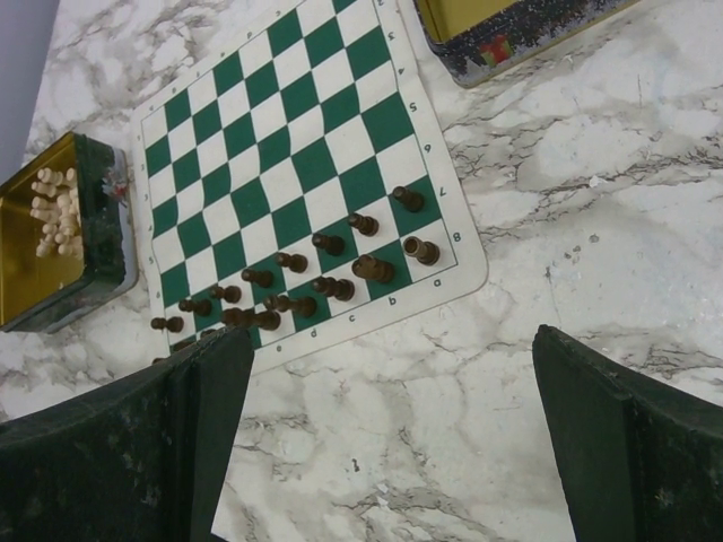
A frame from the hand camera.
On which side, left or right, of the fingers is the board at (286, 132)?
left
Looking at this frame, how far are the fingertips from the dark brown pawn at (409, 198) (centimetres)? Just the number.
21.7
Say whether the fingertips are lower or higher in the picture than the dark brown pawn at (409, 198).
lower
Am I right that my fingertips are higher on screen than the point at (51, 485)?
yes
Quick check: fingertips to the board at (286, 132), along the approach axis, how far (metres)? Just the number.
0.298
